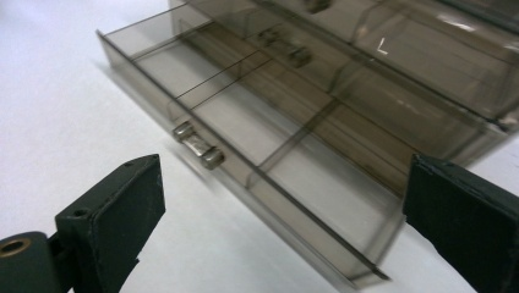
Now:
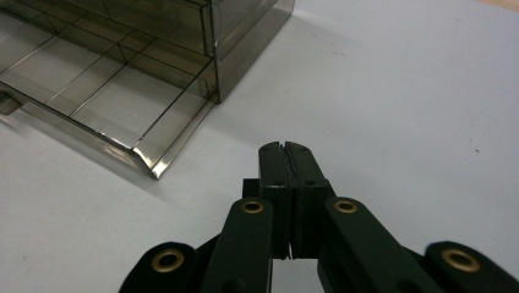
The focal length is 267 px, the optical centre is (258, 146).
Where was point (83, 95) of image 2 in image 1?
[268, 157]
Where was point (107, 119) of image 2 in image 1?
[295, 192]
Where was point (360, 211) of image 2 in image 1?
on the gripper
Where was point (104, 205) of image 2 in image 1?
out of view
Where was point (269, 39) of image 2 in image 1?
hidden
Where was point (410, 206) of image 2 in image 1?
out of view
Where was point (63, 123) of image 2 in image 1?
[255, 189]
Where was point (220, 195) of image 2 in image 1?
out of view
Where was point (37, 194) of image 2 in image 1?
[234, 272]
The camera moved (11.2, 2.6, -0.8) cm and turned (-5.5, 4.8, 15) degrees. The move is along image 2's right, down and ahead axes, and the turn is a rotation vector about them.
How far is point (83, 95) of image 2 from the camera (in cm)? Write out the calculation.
In image 1: (268, 157)
Lens distortion: small
Without the rotation = (268, 157) rotated by (5.5, -4.8, -15) degrees = (245, 132)
Disparity in x = 245 - 83 = 162 px
Pixels from centre = 245 - 258 = -13 px
Depth = (focal length * move right - pixels from centre * move ahead) / disparity = (267 * 11.2 - (-13) * (-0.8)) / 162 = (2990.4 - 10.4) / 162 = 2980 / 162 = 18.4 cm
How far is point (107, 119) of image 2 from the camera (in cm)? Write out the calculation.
In image 1: (295, 192)
Lens distortion: small
Without the rotation = (295, 192) rotated by (5.5, -4.8, -15) degrees = (279, 158)
Disparity in x = 279 - 107 = 172 px
Pixels from centre = 279 - 258 = 21 px
Depth = (focal length * move right - pixels from centre * move ahead) / disparity = (267 * 11.2 - 21 * (-0.8)) / 172 = (2990.4 - (-16.8)) / 172 = 3007.2 / 172 = 17.5 cm
